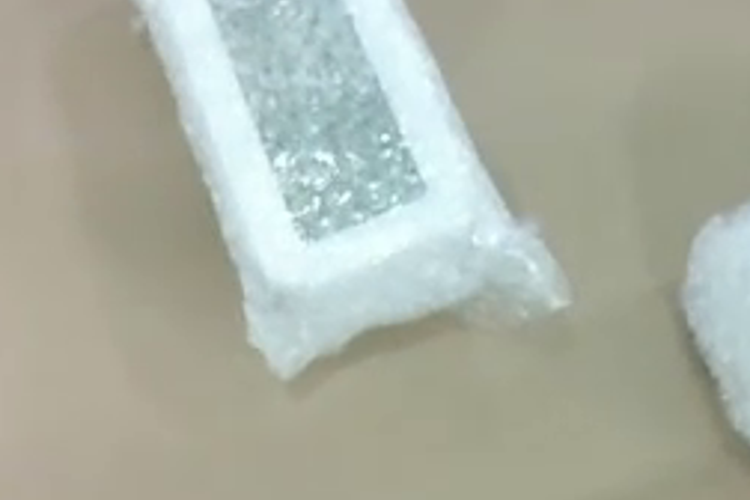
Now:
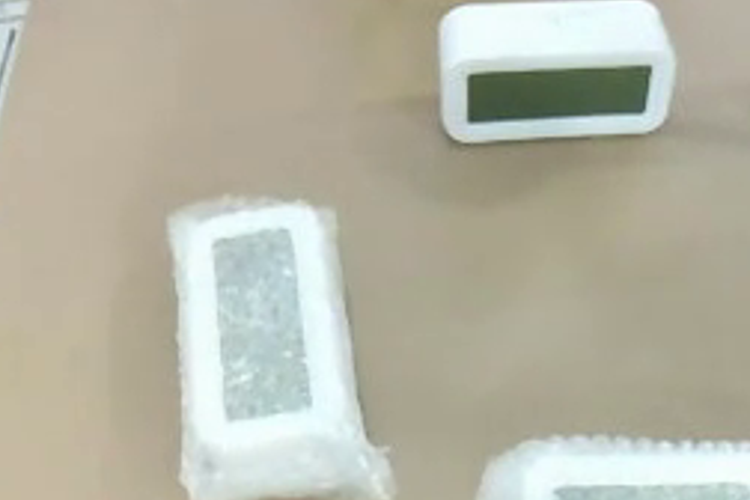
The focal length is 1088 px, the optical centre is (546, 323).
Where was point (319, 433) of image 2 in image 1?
[448, 229]
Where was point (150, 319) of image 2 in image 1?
[117, 100]
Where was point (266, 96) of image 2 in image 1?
out of view
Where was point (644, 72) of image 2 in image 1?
out of view
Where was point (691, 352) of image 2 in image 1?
out of view
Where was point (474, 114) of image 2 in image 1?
out of view
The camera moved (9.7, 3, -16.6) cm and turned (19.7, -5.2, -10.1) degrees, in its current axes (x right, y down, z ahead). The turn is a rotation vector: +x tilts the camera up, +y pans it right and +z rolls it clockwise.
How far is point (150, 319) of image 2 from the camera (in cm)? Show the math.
Same point in image 1: (117, 100)
Lens distortion: too large to triangulate
Estimated depth ~ 56.9 cm
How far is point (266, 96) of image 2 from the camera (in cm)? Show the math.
Same point in image 1: out of view, so can't triangulate
Estimated depth ~ 66.5 cm
